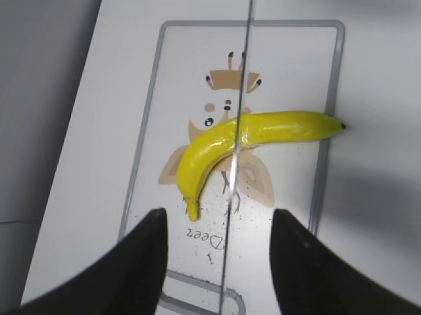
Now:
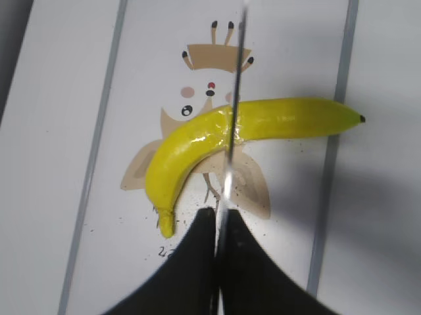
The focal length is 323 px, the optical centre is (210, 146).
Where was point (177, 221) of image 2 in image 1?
[201, 209]
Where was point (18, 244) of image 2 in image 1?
[78, 228]
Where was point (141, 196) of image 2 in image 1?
[174, 189]
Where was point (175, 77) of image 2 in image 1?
[200, 96]
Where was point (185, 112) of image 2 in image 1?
[208, 123]
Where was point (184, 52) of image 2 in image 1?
[207, 76]
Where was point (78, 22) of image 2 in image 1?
[125, 54]
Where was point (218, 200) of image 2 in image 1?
[233, 192]
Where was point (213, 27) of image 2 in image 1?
[230, 56]
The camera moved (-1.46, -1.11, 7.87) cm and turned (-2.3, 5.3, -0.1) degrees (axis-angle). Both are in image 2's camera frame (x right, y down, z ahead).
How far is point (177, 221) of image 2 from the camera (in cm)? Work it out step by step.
In image 1: (201, 209)
Lens distortion: small
With the camera's turn undone = (201, 209) rotated by (2.3, -5.3, 0.1) degrees = (171, 196)
Disparity in y = 196 - 221 = -25 px
Pixels from centre = 196 - 146 = 50 px
Depth = (focal length * move down - pixels from centre * move ahead) / disparity = (323 * (-1.11) - 50 * 7.87) / (-25) = (-358.53 - 393.5) / (-25) = -752.03 / (-25) = 30.1 cm
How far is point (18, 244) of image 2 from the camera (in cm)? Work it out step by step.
In image 1: (78, 228)
Lens distortion: small
With the camera's turn undone = (78, 228) rotated by (2.3, -5.3, 0.1) degrees = (43, 217)
Disparity in y = 217 - 244 = -27 px
Pixels from centre = 217 - 146 = 71 px
Depth = (focal length * move down - pixels from centre * move ahead) / disparity = (323 * (-1.11) - 71 * 7.87) / (-27) = (-358.53 - 558.77) / (-27) = -917.3 / (-27) = 34.0 cm
